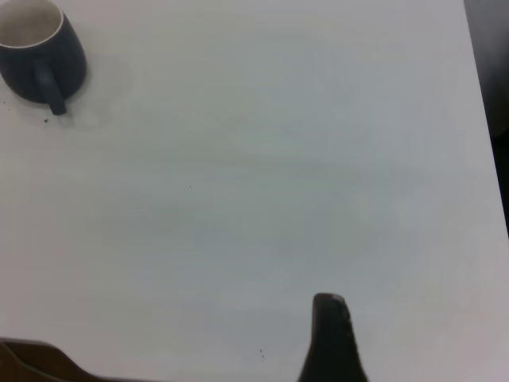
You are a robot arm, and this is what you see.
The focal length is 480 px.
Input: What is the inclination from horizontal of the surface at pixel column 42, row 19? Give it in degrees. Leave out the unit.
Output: 52
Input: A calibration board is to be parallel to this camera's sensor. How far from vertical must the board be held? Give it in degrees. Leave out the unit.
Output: 62
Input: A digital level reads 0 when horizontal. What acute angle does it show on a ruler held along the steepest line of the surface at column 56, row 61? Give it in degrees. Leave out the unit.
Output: 86
